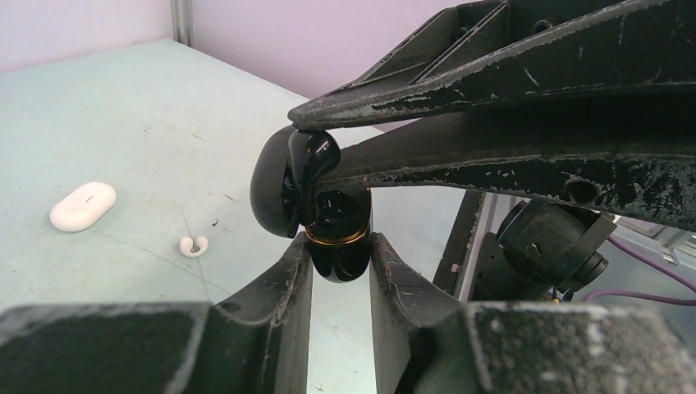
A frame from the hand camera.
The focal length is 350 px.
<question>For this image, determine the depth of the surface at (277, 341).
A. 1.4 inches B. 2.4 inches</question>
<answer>B</answer>
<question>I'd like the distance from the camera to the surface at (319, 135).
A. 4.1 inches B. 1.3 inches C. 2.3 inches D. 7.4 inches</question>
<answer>A</answer>
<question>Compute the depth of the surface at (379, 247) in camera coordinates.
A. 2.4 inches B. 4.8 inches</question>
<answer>B</answer>
